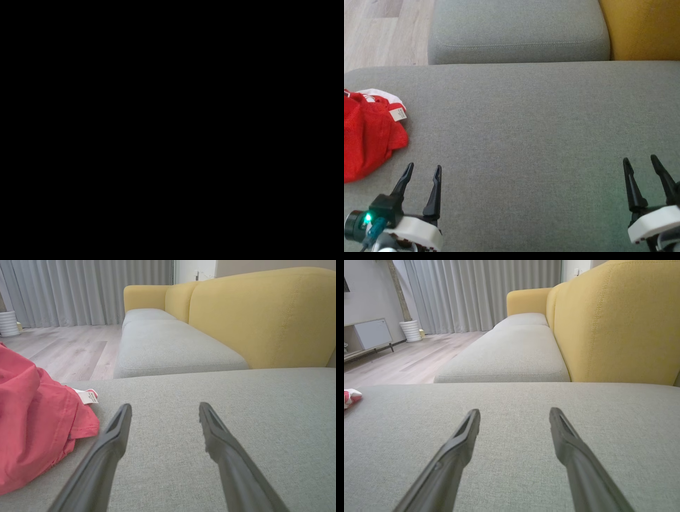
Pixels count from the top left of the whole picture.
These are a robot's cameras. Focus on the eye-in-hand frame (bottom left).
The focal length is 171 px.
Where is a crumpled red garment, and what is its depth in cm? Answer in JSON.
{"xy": [14, 424], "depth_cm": 18.3}
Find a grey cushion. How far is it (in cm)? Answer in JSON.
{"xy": [272, 410], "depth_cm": 32.1}
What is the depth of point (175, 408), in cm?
33.0
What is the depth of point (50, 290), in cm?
310.5
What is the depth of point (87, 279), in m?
3.085
